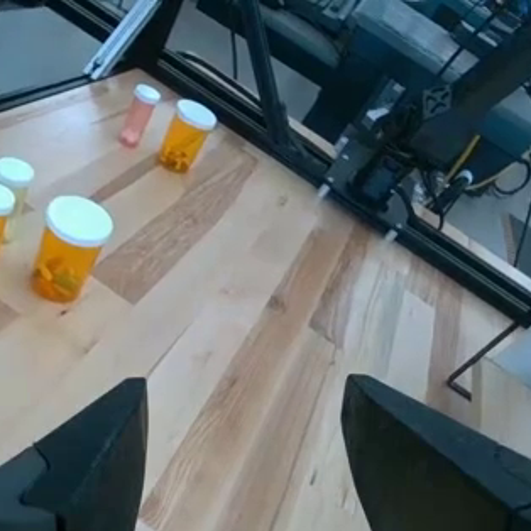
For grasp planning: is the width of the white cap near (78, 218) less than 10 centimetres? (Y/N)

Y

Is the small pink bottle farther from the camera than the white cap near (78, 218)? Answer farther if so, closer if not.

farther

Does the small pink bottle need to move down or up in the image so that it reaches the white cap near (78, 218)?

down

